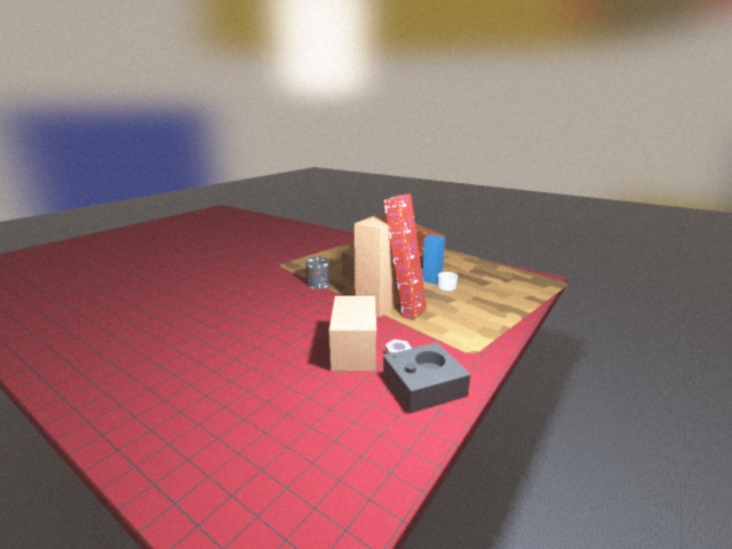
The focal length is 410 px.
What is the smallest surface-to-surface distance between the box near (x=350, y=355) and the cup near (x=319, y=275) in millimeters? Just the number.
207
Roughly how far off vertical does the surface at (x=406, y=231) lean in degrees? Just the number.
11
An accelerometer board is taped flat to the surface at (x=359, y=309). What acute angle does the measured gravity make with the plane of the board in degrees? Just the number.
90
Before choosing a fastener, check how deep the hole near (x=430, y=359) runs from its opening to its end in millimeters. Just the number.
23
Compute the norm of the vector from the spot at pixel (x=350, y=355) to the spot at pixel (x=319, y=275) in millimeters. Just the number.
331
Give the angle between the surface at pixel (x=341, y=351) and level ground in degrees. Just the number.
90
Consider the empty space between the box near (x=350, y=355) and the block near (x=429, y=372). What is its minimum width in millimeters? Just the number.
16
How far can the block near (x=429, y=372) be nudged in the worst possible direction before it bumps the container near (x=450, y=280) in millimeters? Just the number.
295
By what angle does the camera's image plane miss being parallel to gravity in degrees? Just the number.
23
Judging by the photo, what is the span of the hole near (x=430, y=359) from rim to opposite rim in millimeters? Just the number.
47
